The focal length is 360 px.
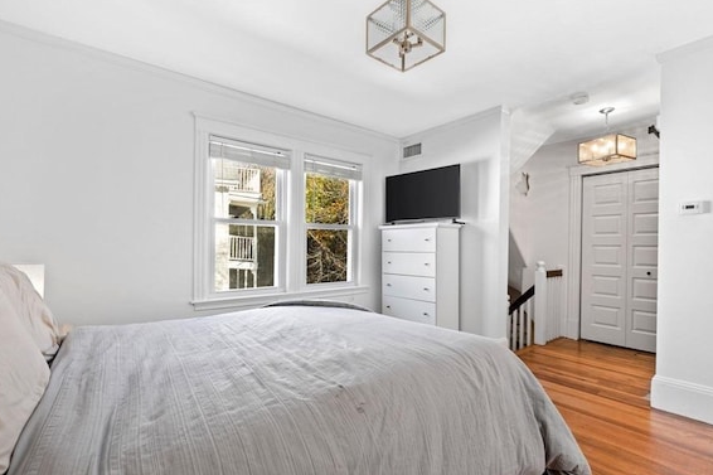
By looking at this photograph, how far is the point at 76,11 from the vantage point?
2.17 metres

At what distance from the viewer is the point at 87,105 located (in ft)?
8.25

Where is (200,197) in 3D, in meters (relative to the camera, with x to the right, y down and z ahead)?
(-1.31, -0.33, 2.99)

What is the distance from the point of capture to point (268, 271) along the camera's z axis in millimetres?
3522

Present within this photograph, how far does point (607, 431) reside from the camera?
85.4 inches

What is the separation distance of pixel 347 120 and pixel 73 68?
7.66 ft

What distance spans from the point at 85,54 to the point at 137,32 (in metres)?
0.50

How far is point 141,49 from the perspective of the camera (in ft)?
8.38

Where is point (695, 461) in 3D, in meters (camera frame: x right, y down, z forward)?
(1.80, 1.19, 1.85)

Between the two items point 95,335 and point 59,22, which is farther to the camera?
point 59,22

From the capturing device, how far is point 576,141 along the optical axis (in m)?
4.60

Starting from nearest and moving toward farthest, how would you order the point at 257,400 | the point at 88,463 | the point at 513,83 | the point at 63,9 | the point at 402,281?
the point at 88,463, the point at 257,400, the point at 63,9, the point at 513,83, the point at 402,281

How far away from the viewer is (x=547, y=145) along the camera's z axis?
4861 millimetres

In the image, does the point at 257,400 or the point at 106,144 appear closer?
the point at 257,400

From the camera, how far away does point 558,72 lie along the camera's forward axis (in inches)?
113

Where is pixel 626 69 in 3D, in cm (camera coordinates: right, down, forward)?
(211, -130, 285)

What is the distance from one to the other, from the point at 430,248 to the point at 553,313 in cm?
221

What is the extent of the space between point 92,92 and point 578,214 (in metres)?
5.20

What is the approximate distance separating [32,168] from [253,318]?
183 cm

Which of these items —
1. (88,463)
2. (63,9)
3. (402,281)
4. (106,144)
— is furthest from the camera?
(402,281)

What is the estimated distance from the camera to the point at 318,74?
2.90 meters

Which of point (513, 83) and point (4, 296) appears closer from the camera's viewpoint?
point (4, 296)

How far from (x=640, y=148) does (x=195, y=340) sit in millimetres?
4951
